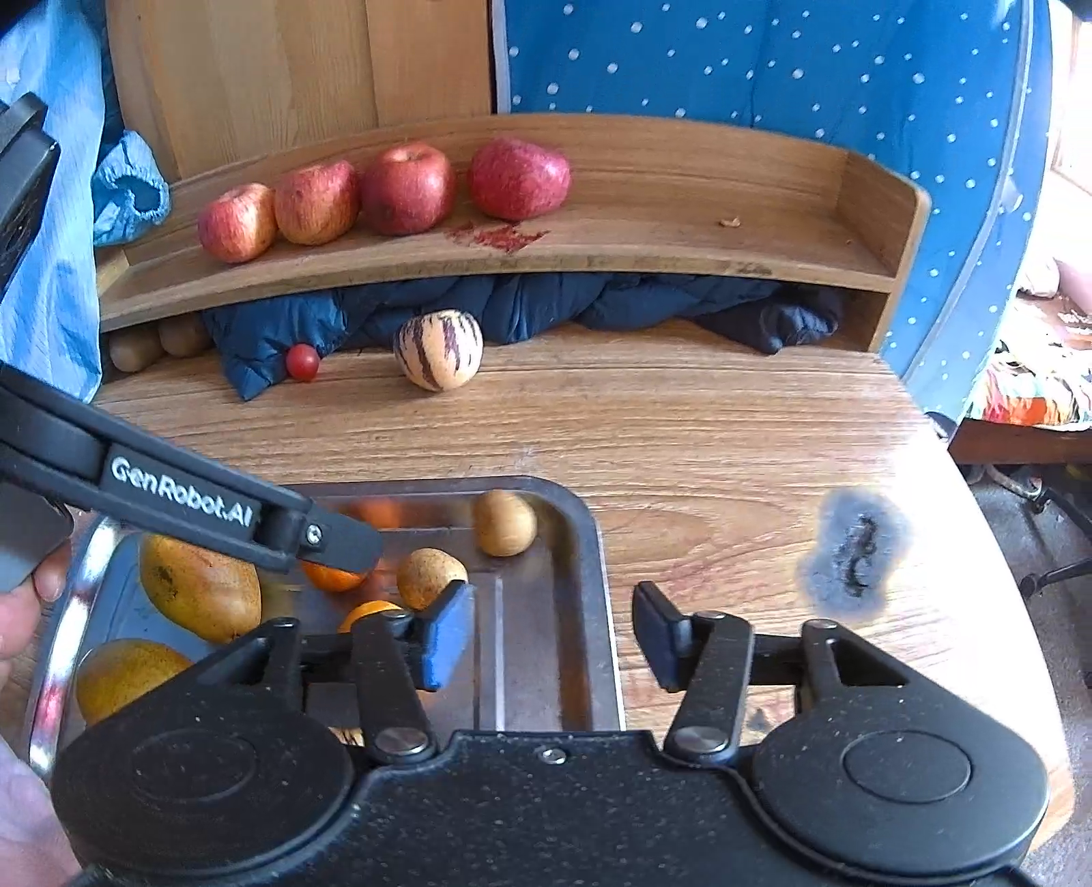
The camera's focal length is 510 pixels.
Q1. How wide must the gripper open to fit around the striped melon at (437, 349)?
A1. about 5.0 centimetres

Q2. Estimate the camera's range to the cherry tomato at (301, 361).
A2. about 30.5 centimetres

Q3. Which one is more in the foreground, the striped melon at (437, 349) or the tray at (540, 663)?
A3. the tray

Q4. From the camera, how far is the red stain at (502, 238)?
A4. about 30.1 centimetres

